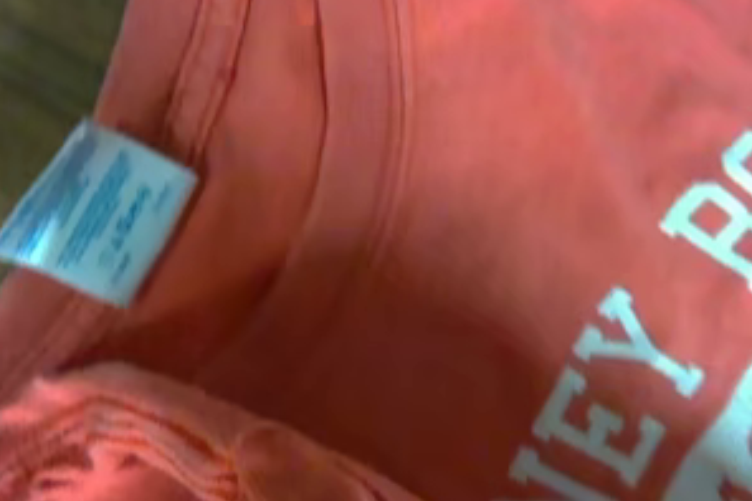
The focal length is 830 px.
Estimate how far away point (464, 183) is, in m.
0.206
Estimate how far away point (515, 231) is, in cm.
21.2
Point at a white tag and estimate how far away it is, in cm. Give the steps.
Location: (89, 226)
Edges: (58, 276), (130, 140)
Apparent size = √((130 - 58)² + (276 - 140)²) = 154 px
True size ≈ 3.3 cm
Distance from the camera = focal length · true size / apparent size = 830 · 3.3 / 154 = 17.8 cm
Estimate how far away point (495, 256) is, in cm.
21.2
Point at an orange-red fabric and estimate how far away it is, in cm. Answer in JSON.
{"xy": [662, 112], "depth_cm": 21.9}
